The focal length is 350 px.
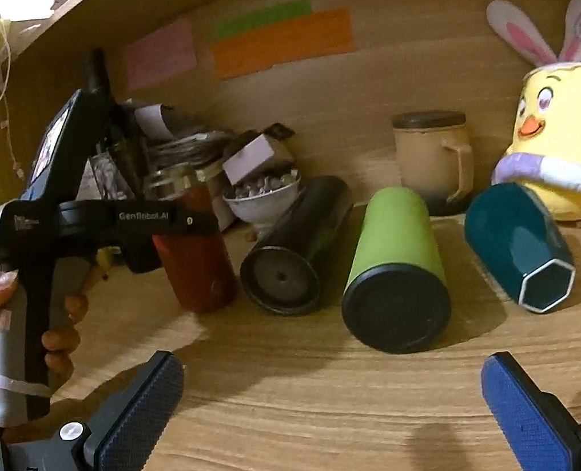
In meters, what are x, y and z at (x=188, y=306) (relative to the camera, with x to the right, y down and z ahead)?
(-0.094, 0.064, 0.312)

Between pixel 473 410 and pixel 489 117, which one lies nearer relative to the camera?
pixel 473 410

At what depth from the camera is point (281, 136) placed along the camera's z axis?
490 mm

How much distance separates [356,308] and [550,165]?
22.6 centimetres

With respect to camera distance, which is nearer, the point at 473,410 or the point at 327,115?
the point at 473,410

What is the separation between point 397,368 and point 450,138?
10.35 inches

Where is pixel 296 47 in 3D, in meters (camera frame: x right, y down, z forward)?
(0.002, -0.262, 0.443)

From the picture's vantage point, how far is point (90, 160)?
0.386 meters

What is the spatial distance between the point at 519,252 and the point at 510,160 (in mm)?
150

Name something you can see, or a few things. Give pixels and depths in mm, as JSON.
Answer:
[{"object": "wooden shelf", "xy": [338, 449], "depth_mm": 156}, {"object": "yellow plush chick", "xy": [567, 147], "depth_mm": 247}, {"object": "black cup", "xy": [298, 249], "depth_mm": 266}, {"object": "teal cup", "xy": [521, 249], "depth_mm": 198}, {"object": "green cup", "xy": [396, 272], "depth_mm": 189}]

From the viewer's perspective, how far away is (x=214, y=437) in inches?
7.10

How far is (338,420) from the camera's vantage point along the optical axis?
175mm

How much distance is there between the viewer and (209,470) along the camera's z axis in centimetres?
15.8

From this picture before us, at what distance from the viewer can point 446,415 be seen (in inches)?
6.14

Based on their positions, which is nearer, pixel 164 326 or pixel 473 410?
pixel 473 410

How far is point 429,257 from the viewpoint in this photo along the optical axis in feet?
0.668

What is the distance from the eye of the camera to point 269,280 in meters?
0.281

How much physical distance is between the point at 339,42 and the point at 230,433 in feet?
1.496
